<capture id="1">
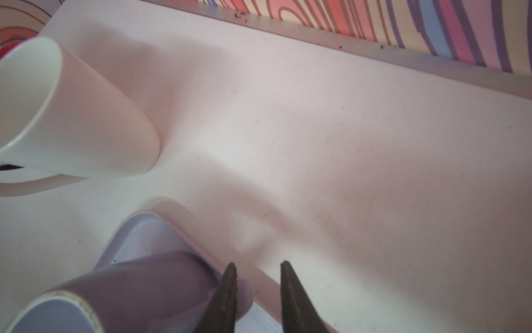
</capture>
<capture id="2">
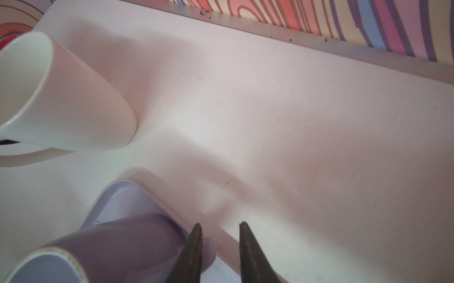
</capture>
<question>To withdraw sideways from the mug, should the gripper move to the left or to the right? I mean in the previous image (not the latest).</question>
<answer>Right.</answer>
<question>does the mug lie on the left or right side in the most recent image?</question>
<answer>Left.</answer>
